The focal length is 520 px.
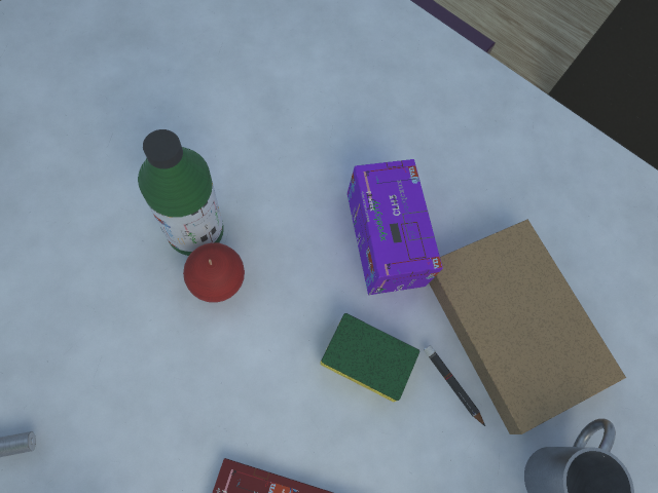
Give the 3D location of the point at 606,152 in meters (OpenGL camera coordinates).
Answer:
(0.364, 0.123, -0.686)

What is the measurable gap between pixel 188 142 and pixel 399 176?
262mm

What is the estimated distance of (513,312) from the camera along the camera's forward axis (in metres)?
0.564

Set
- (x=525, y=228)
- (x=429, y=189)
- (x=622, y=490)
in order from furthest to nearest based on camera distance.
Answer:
(x=429, y=189) → (x=525, y=228) → (x=622, y=490)

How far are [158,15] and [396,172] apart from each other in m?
0.399

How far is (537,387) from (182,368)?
1.204ft

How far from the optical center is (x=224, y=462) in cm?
50.5

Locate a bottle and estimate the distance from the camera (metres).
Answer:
[179,192], 0.458 metres

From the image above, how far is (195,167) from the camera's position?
0.463 meters

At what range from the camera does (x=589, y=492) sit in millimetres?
524

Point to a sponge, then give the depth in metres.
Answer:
(370, 357), 0.540 metres

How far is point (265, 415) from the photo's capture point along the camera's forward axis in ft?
1.753

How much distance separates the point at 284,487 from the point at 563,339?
12.89 inches

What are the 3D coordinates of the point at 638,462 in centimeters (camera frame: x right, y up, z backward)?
(32.7, -22.8, -55.1)

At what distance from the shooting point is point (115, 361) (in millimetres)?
540

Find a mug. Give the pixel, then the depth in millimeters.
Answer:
[583, 470], 536 millimeters

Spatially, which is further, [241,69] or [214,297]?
[241,69]

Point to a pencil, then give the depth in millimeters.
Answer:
(453, 383), 553 millimeters

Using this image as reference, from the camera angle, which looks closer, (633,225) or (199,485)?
(199,485)

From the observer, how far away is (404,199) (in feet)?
1.827

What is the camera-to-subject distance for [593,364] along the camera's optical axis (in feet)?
1.812
